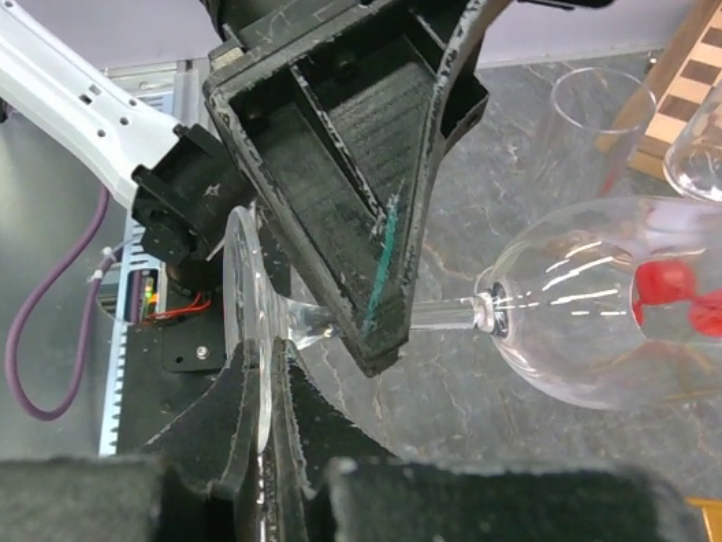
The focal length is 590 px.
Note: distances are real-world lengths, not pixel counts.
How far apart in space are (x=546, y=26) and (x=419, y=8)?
608 mm

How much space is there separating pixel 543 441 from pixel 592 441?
0.035 m

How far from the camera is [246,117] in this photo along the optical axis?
16.6 centimetres

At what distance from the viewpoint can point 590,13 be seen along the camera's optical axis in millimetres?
719

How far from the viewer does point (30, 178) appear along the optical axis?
58.7 centimetres

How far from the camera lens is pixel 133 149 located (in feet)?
1.294

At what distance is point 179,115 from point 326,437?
0.627m

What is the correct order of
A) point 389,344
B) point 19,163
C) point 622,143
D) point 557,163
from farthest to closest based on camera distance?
point 19,163 > point 557,163 > point 622,143 > point 389,344

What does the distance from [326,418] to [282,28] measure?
0.126 metres

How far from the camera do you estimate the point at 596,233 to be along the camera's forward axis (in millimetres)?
184

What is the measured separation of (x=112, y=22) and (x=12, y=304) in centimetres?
34.7

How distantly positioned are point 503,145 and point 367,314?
0.499 meters

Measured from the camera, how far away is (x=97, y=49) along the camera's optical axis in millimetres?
670

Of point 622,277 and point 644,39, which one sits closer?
point 622,277

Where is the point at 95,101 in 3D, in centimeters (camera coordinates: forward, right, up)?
(39.1, -18.5, 11.8)

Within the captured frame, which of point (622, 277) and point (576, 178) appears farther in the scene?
point (576, 178)

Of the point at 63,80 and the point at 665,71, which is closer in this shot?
the point at 63,80

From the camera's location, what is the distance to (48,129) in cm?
39.8

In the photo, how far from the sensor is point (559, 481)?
0.035 m

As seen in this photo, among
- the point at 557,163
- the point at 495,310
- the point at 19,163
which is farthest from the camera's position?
the point at 19,163

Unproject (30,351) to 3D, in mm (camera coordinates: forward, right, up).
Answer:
(477, -288, -70)

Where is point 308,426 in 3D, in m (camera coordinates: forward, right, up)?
(0.089, -0.008, -0.024)

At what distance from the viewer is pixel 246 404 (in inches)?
3.81
